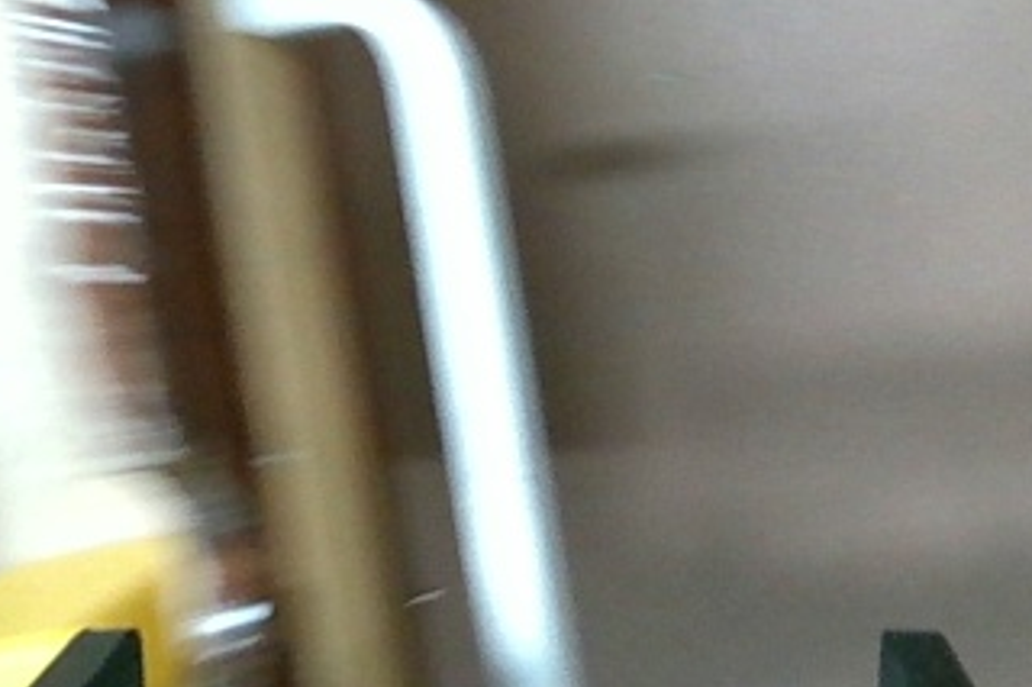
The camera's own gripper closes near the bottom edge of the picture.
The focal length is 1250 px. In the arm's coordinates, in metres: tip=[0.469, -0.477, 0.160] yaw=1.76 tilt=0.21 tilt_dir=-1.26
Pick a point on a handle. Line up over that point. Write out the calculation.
Handle: pixel (543, 659)
Where the gripper would land: (690, 348)
Offset right in the picture ~ -0.003 m
Offset up in the picture ~ -0.014 m
Picture right, in the arm's axes = (cos(yaw), sin(yaw)) = (cos(1.76), sin(1.76)) = (-0.188, 0.982)
Picture up, in the arm's axes = (-sin(yaw), cos(yaw)) = (-0.982, -0.188)
Move = offset right * picture right + offset up * picture up = -0.003 * (-0.188, 0.982) + (-0.014) * (-0.982, -0.188) = (0.014, 0.000) m
New position = tip + move = (0.469, -0.477) + (0.014, 0.000) = (0.483, -0.477) m
Distance to move = sqrt(0.014**2 + 0.000**2) = 0.014 m
Already lined up (within 0.02 m)? 0.014 < 0.02, so yes
